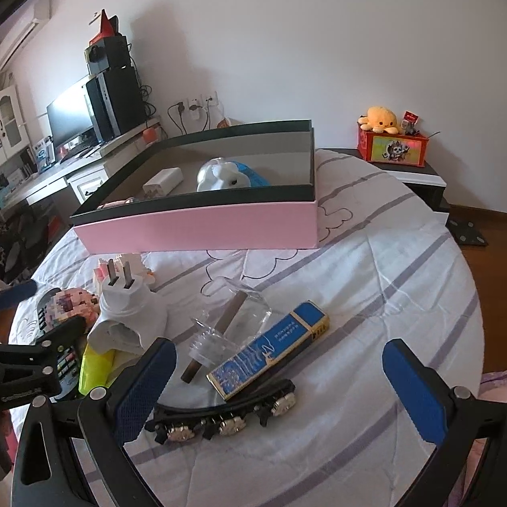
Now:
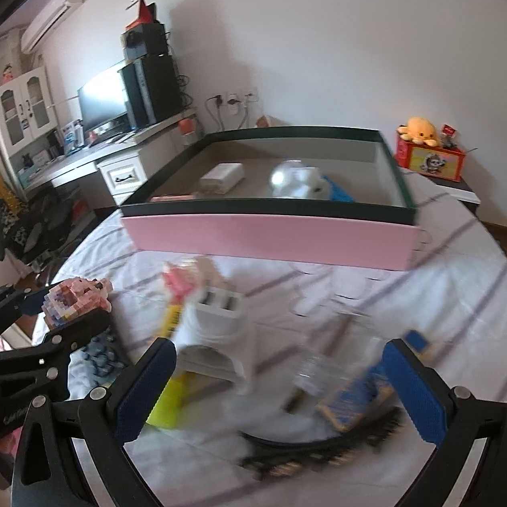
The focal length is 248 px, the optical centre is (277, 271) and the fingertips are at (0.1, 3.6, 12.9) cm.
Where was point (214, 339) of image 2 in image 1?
[117, 314]
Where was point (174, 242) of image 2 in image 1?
[117, 244]
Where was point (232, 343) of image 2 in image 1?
[132, 318]
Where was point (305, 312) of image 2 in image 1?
[210, 293]
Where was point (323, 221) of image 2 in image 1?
[233, 208]
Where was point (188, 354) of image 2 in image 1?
[111, 333]
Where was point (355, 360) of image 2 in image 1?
[245, 333]
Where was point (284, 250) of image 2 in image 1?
[204, 240]
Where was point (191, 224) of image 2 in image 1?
[128, 226]
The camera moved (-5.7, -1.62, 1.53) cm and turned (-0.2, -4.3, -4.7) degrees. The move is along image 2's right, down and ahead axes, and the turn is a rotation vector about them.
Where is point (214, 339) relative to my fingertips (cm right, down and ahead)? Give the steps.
Match in image 1: (117, 314)
Lens distortion: too large to triangulate
Estimated depth ~ 11.9 cm
Right of the camera ~ -3.2 cm
Down from the camera ~ 3.4 cm
From the fingertips = (right, down, depth) - fingertips = (-3.2, 3.4, 11.9) - (0.1, 3.6, 12.9) = (-3.3, -0.2, -1.0) cm
Between the fingers? maybe
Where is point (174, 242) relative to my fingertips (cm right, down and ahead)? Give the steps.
Match in image 1: (117, 244)
Lens distortion: too large to triangulate
Estimated depth ~ 22.7 cm
Right of the camera ~ -10.0 cm
Down from the camera ~ -2.8 cm
From the fingertips = (right, down, depth) - fingertips = (-10.0, -2.8, 22.7) - (0.1, 3.6, 12.9) = (-10.1, -6.4, 9.8) cm
Between the fingers? no
